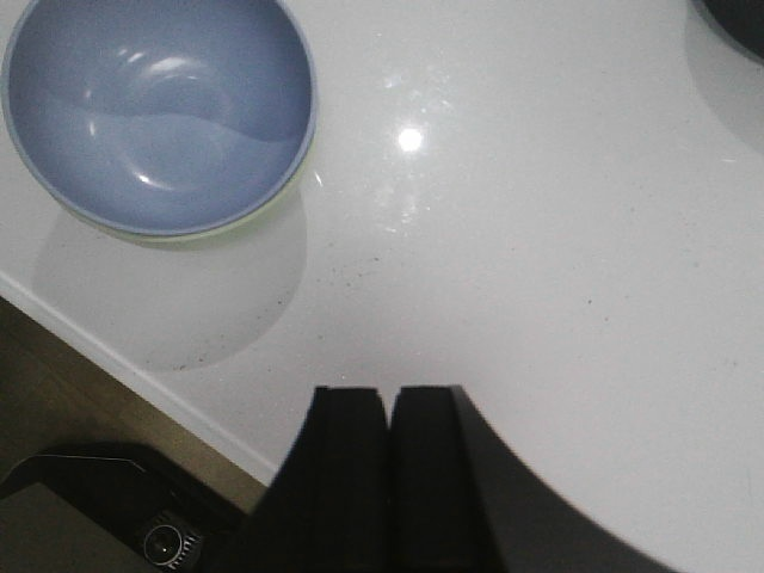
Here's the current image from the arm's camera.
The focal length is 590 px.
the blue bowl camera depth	12.8 inches
